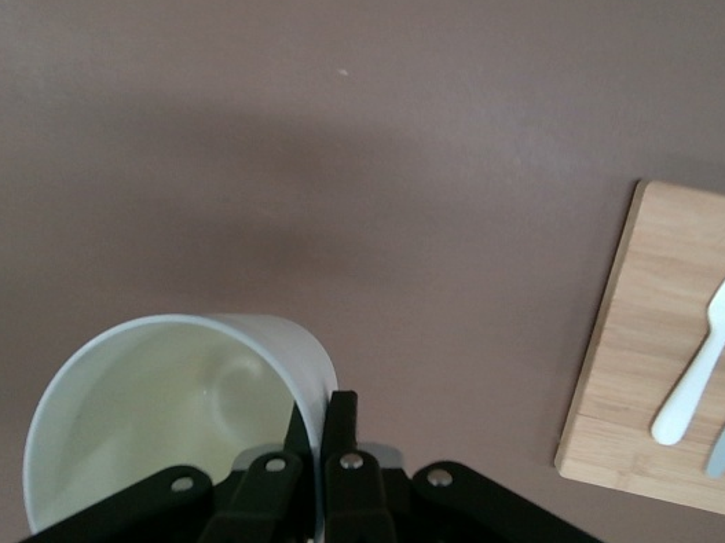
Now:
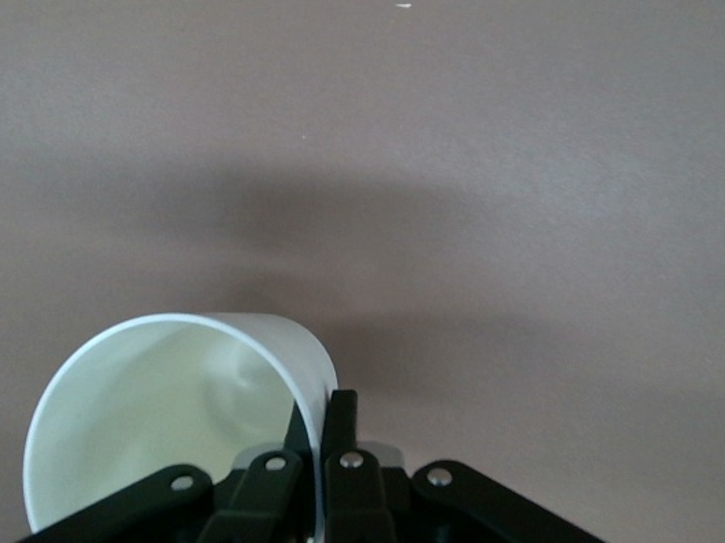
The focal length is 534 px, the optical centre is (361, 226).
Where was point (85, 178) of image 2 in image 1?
[143, 168]
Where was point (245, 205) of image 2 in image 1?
[246, 189]
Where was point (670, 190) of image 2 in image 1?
[494, 191]
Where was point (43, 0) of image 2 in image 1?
[115, 52]
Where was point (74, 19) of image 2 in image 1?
[136, 66]
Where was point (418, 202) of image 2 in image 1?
[351, 192]
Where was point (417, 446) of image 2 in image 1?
[346, 334]
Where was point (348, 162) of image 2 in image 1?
[310, 166]
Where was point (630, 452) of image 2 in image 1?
[466, 338]
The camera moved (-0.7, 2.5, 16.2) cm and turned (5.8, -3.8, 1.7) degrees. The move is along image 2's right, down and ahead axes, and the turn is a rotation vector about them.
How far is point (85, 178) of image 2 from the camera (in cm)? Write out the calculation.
Match in image 1: (143, 168)
Lens distortion: small
With the camera's turn undone = (143, 168) rotated by (-5.8, 3.8, -1.7) degrees = (184, 229)
Shift in x = 184 - 85 = 99 px
Pixels from centre = 184 - 361 = -177 px
Depth = (focal length * move right - pixels from centre * move ahead) / shift = (534 * (-0.7) - (-177) * 16.2) / 99 = (-373.8 - (-2867.4)) / 99 = 2493.6 / 99 = 25.2 cm
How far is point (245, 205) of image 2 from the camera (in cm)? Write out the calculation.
Match in image 1: (246, 189)
Lens distortion: small
With the camera's turn undone = (246, 189) rotated by (-5.8, 3.8, -1.7) degrees = (283, 246)
Shift in y = 246 - 205 = 41 px
Pixels from centre = 246 - 226 = 20 px
Depth = (focal length * move down - pixels from centre * move ahead) / shift = (534 * 2.5 - 20 * 16.2) / 41 = (1335 - 324) / 41 = 1011 / 41 = 24.7 cm
